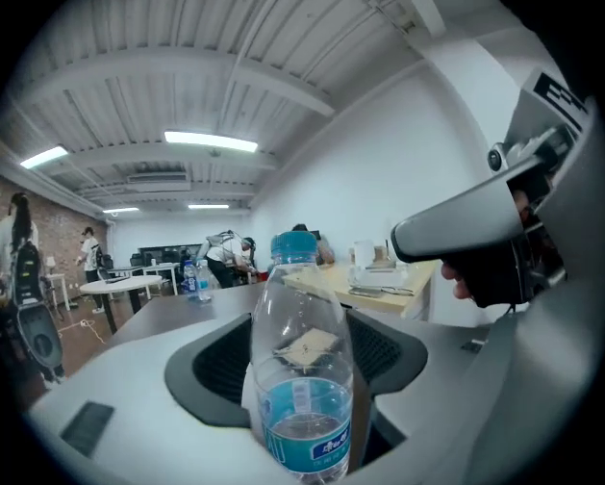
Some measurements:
**Question:** Need the closer of the point at (189, 272) and the point at (334, 223) to the camera. Tell me briefly.
**Answer:** The point at (189, 272) is nearer the lens.

**Question:** Need the closer of the point at (175, 201) and the point at (310, 164) to the camera. Tell me briefly.
**Answer:** The point at (310, 164) is nearer the lens.

**Question:** Need the closer of the point at (203, 130) and the point at (407, 165) to the camera. Tell me briefly.
**Answer:** The point at (407, 165) is nearer the lens.

